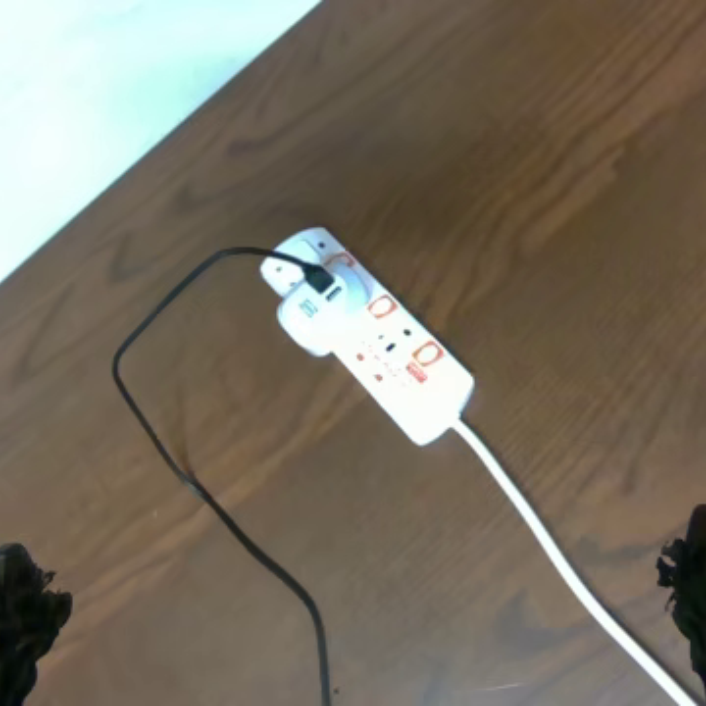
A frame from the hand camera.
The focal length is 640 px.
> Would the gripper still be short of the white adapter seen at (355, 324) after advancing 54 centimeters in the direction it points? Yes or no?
No.
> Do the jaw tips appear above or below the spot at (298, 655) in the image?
Above.
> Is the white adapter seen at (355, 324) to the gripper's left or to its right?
Right!
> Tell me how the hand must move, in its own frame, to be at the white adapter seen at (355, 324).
Right 1.0 centimeters, down 11.7 centimeters and forward 38.9 centimeters.
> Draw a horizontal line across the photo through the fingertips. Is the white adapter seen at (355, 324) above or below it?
Above.
